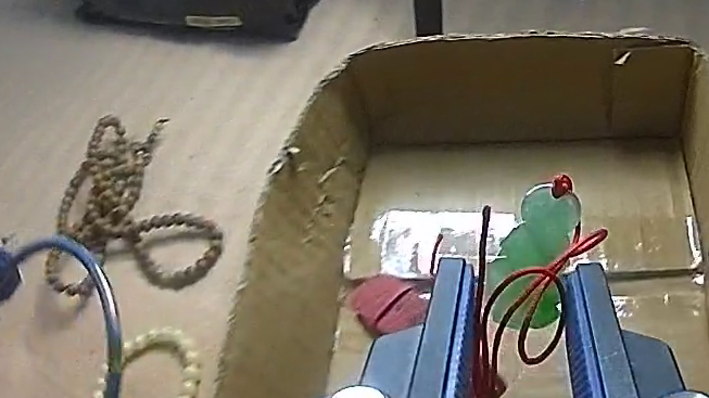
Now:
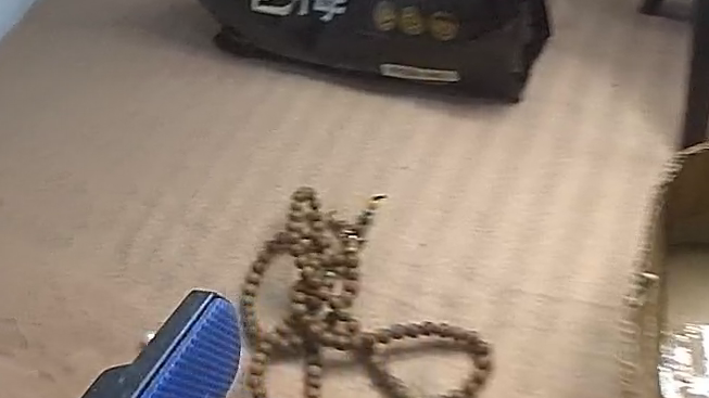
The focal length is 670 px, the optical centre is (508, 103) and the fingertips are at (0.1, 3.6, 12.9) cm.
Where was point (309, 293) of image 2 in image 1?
[99, 196]
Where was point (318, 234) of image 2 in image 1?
[120, 154]
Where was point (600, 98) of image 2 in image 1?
[361, 31]
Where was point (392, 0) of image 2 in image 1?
out of view
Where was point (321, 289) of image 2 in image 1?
[108, 192]
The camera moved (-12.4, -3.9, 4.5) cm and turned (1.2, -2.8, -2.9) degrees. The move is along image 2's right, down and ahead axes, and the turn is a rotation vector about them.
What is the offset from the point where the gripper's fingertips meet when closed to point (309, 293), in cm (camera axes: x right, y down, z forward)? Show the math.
Same point in image 1: (99, 196)
Lens distortion: too large to triangulate
Estimated depth ≈ 28.5 cm
Right of the camera ≈ -9.0 cm
Down from the camera ≈ 8.6 cm
From the fingertips = (right, down, depth) − fingertips = (-9.0, 8.6, 28.5) − (0.1, 3.6, 12.9) = (-9.1, 5.0, 15.6) cm
Between the fingers? no
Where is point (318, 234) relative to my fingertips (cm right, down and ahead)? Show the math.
Same point in image 1: (120, 154)
Lens distortion: too large to triangulate
Estimated depth ≈ 31.7 cm
Right of the camera ≈ -9.4 cm
Down from the camera ≈ 6.5 cm
From the fingertips = (right, down, depth) − fingertips = (-9.4, 6.5, 31.7) − (0.1, 3.6, 12.9) = (-9.5, 2.9, 18.8) cm
Between the fingers? no
